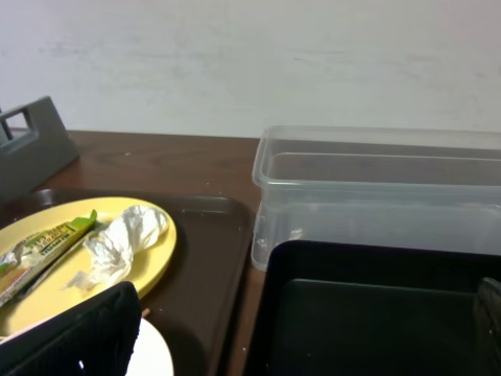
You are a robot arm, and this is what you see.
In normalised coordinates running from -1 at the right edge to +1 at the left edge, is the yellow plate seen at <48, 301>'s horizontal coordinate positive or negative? Positive
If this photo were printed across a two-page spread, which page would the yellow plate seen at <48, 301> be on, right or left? Left
